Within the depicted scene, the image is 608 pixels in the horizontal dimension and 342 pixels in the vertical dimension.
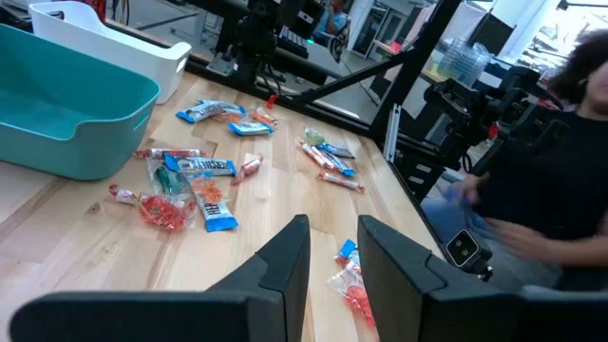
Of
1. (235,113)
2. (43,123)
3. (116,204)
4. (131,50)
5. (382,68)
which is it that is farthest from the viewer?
(382,68)

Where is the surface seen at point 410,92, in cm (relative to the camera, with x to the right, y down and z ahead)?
(26.0, -20.2, 76.5)

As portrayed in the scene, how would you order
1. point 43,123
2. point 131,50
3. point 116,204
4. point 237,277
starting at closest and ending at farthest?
1. point 237,277
2. point 116,204
3. point 43,123
4. point 131,50

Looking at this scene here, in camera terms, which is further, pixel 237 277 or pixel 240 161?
pixel 240 161

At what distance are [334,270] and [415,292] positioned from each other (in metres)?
0.294

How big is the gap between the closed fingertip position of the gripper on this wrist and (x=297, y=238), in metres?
0.028

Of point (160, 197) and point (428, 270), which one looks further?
point (160, 197)

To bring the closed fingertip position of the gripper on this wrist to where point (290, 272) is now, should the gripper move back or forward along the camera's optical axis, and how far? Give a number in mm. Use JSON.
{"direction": "back", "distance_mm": 44}

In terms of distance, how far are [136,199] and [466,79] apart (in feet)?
7.981

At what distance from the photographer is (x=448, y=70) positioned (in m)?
2.273

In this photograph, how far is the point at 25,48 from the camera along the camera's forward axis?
0.345 m

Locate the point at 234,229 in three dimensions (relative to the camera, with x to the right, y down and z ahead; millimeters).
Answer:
(-79, 60, 333)

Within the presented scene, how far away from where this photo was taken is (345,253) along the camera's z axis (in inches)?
14.23

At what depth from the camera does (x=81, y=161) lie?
0.281 m

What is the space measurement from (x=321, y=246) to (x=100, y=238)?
0.224 meters

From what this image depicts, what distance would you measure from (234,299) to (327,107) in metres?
0.793

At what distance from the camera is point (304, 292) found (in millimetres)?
86

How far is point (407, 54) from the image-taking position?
695 mm

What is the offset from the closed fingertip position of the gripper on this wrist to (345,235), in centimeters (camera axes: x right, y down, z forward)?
(4.1, 6.2, 29.6)

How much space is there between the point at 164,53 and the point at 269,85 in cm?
25.9

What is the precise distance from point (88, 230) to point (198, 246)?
0.092m

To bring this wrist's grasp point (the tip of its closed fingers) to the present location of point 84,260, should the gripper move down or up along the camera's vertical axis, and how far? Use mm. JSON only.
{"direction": "down", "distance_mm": 49}

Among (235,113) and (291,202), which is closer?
(291,202)

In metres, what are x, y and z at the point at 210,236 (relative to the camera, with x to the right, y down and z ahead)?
(-0.098, 0.063, 0.312)

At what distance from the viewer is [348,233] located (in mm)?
413

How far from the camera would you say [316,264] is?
33.9cm

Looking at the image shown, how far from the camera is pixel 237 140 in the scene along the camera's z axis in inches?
19.83
